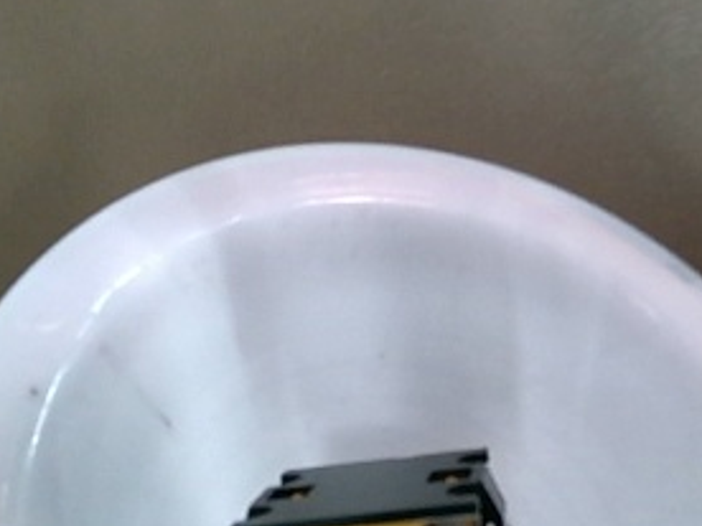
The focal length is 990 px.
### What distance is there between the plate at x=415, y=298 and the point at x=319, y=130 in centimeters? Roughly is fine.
Straight line: 4 centimeters.

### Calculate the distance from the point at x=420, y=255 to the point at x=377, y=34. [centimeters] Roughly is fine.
Looks like 4 centimeters.

